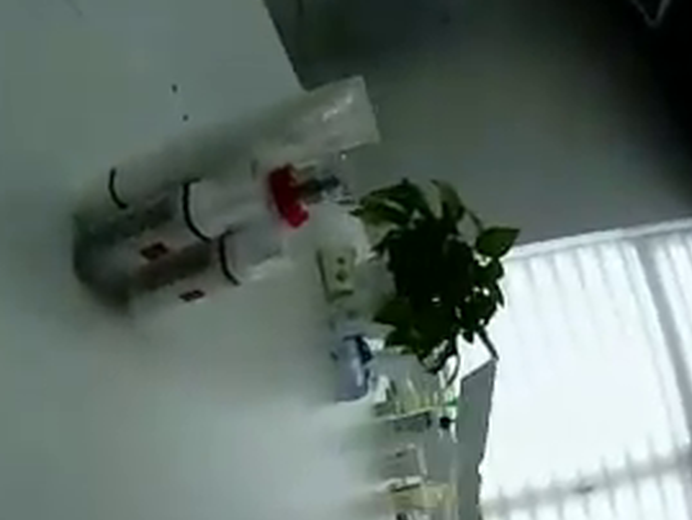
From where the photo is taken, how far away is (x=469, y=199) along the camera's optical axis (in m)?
2.58

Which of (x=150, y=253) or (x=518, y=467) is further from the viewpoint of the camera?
(x=518, y=467)

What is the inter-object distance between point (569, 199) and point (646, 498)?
4.832 ft

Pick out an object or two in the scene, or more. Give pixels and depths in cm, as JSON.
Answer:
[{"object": "red cap", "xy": [286, 202], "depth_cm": 33.0}]

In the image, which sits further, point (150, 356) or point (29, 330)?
point (150, 356)

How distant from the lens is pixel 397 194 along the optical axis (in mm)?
1100

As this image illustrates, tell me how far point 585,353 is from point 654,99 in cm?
156.3

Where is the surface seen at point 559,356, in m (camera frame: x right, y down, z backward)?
(0.963, 0.417, -2.299)

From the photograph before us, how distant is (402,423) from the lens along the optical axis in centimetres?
121.6

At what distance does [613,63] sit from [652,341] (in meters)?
1.65

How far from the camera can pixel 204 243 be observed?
12.48 inches

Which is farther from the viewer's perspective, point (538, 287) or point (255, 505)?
point (538, 287)

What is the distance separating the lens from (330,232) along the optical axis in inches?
46.63

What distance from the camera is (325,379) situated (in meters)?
0.84

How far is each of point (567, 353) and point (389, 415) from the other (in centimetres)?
139.1

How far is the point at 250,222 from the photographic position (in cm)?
31.8

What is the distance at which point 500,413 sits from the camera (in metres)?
2.26

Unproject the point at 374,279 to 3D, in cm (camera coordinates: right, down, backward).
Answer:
(5.3, 3.6, -101.6)
